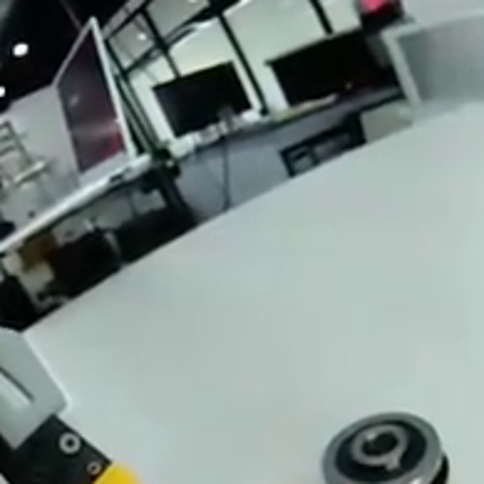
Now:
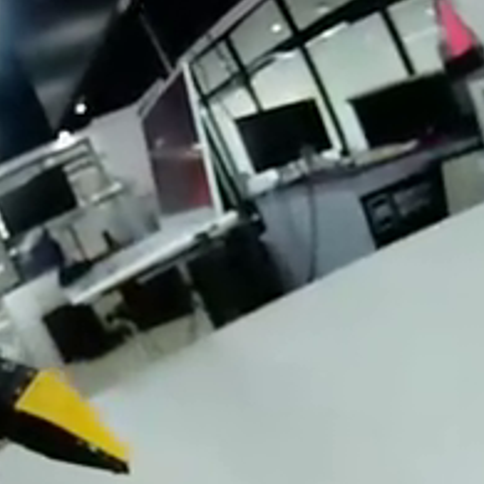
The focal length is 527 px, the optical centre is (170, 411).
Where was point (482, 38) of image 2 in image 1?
out of view
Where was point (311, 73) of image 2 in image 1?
[229, 38]
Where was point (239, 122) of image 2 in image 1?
[157, 90]
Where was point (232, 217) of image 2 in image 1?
[145, 159]
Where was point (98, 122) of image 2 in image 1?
[17, 104]
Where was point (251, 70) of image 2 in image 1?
[170, 41]
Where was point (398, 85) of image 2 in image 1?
[316, 44]
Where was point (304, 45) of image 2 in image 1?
[221, 14]
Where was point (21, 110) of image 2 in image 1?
out of view
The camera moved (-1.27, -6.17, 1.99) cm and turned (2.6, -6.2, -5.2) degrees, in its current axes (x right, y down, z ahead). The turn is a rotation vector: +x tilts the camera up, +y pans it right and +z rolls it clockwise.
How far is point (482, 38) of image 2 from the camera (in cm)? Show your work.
In image 1: out of view, so can't triangulate
Depth by eye ≈ 159.5 cm
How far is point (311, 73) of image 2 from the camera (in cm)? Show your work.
In image 1: (229, 38)
Lens distortion: too large to triangulate
Depth by eye ≈ 326.4 cm
